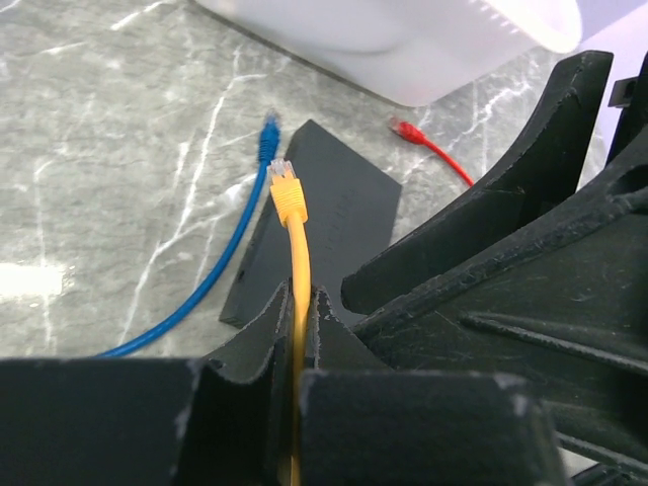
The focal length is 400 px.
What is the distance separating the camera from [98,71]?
0.796ft

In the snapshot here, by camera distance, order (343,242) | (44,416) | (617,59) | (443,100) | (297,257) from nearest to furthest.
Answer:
(44,416) < (297,257) < (343,242) < (443,100) < (617,59)

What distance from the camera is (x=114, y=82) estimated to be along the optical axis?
0.25 metres

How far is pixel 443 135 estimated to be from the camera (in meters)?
0.43

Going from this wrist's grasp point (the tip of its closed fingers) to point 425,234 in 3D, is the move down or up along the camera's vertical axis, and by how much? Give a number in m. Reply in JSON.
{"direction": "up", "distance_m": 0.022}

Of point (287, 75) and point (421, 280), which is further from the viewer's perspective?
point (287, 75)

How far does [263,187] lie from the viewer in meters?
0.29

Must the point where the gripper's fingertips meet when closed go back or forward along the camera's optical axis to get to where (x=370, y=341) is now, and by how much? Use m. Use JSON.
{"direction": "back", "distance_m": 0.048}

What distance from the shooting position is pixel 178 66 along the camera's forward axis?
0.27 meters

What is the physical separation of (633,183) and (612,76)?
2.872 feet

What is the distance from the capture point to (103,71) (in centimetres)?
24.4

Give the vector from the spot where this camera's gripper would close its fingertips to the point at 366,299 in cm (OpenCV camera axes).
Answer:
(2.2, 0.2, 0.0)

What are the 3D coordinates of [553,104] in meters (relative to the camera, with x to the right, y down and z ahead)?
(0.078, -0.047, 0.132)

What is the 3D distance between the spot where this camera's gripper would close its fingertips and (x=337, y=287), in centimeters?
12.7

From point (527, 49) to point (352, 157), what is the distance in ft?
0.49

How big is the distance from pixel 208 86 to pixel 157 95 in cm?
3.8

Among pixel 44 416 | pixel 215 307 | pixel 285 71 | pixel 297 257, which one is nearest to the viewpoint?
pixel 44 416

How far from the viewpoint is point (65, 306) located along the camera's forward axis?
205mm

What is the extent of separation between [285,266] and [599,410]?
0.613ft

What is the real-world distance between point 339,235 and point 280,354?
20.7cm

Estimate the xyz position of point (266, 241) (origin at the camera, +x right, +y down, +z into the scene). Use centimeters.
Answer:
(-3.5, -0.3, 25.2)

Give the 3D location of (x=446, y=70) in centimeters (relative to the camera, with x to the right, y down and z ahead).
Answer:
(10.4, -14.8, 33.3)

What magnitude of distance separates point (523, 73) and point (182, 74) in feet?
1.74

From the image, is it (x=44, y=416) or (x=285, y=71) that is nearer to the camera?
(x=44, y=416)

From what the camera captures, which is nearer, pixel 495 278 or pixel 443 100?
pixel 495 278

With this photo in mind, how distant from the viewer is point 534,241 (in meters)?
0.09

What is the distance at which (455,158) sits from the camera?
0.43 m
